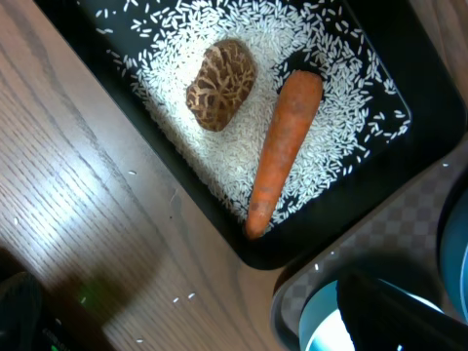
Figure out the distance from the fingertips to the carrot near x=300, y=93.
Estimated at 17 cm.

What is the remaining forward travel for the fingers to reach the black tray near x=300, y=237?
Approx. 13 cm.

From the wrist camera, does the black tray near x=300, y=237 show up left or right of the gripper?
Pretty sure it's right.

